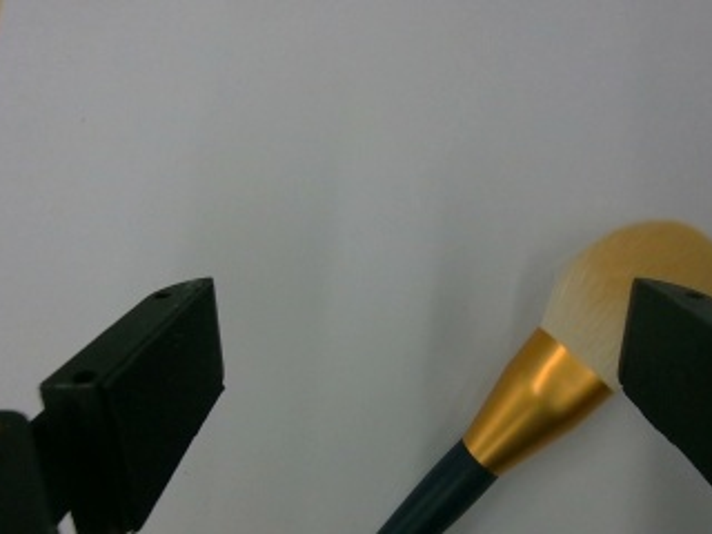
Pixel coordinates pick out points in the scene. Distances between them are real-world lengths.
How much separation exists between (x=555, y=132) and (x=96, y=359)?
0.17m

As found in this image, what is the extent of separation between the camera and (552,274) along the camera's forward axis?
17.4 cm

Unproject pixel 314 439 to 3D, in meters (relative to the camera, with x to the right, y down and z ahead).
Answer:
(-0.016, 0.069, 0.194)

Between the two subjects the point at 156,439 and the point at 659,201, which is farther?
the point at 659,201

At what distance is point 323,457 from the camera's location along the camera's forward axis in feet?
0.63

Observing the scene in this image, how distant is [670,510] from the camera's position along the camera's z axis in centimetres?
14.9

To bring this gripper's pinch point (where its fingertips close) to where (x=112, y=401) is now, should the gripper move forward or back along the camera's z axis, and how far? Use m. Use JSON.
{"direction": "back", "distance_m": 0.048}

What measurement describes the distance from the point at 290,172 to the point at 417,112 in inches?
2.45

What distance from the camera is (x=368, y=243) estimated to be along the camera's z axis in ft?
0.66

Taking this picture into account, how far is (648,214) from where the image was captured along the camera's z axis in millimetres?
166

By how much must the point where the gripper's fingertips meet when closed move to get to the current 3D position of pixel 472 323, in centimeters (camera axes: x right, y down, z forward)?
(2.8, 1.4, 6.8)

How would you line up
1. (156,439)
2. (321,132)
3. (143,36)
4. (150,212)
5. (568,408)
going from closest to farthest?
(156,439)
(568,408)
(321,132)
(150,212)
(143,36)

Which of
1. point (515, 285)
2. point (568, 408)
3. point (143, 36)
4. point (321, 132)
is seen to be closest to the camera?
point (568, 408)

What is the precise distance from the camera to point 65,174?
26.9 centimetres

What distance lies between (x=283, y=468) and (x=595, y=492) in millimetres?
116

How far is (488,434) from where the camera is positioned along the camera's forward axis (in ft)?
0.52

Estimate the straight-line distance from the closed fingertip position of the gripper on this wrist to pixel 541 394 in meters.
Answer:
0.07

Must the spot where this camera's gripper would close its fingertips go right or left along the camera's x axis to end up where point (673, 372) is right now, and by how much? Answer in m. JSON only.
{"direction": "right", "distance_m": 0.040}

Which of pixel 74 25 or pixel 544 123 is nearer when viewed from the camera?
pixel 544 123

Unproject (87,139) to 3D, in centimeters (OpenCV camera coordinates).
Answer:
(-14.4, -6.9, 26.8)

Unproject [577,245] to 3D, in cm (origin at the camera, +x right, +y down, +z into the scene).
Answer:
(8.1, -0.8, 17.3)

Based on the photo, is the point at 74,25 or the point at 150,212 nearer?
the point at 150,212

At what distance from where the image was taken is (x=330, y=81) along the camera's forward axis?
0.22 m

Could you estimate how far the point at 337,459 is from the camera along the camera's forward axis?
0.19 metres

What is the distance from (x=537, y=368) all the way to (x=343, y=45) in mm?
165

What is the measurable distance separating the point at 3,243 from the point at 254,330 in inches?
6.61

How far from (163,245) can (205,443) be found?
94 millimetres
